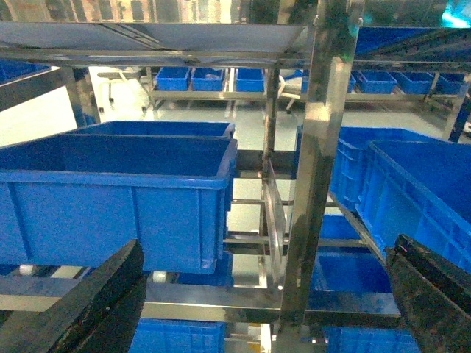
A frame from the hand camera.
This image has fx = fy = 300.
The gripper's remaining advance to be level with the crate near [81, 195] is 30 cm.
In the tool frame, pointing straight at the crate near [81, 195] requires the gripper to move down.
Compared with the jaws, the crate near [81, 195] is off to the left.
